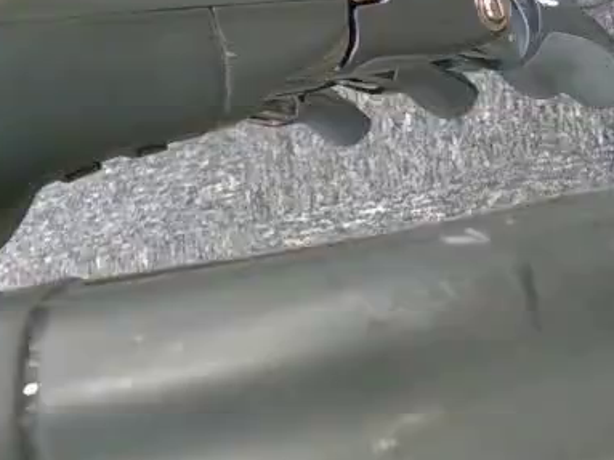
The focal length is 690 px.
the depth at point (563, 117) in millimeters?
605 mm.

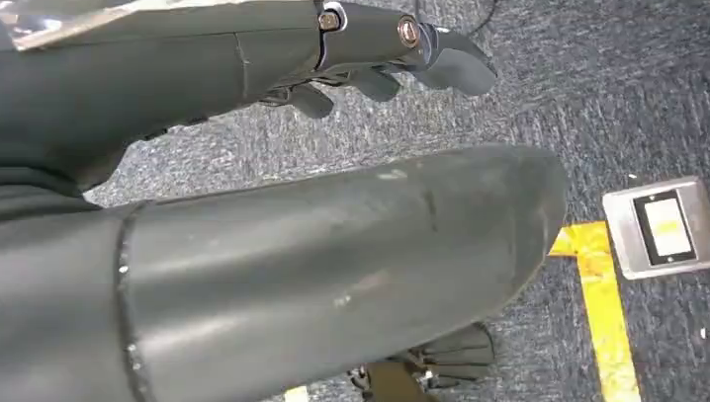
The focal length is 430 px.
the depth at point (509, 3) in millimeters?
602 mm.

